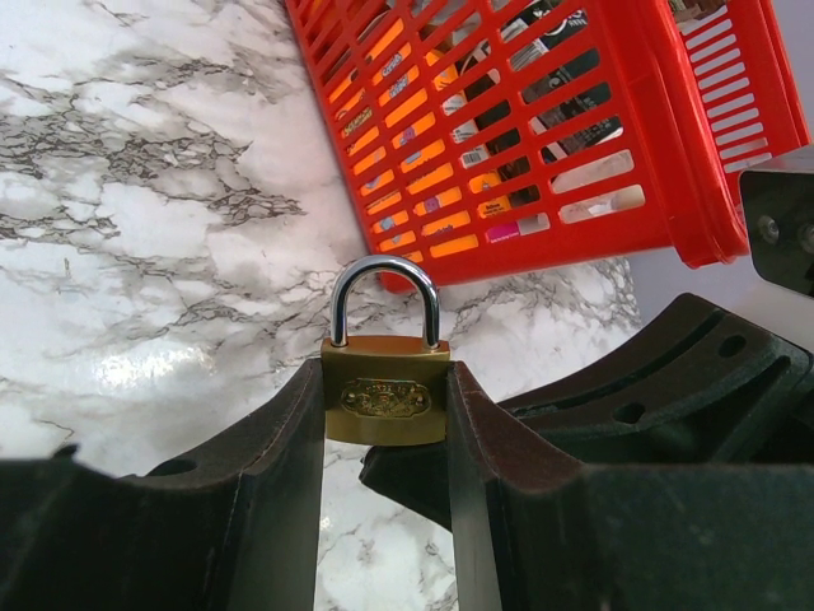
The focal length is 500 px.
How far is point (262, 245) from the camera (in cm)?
32.3
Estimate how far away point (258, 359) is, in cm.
30.5
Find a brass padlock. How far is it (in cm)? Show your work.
Position in the image: (386, 381)
Opposite edges: (386, 256), (386, 444)
Span in the image = 444 - 256 = 188 px
Actual span ≈ 5.6 cm
Distance = focal length * actual span / span in the image = 500 * 5.6 / 188 = 14.9 cm
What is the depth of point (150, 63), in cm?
29.4
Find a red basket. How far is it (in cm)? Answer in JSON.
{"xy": [725, 73], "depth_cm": 52.0}
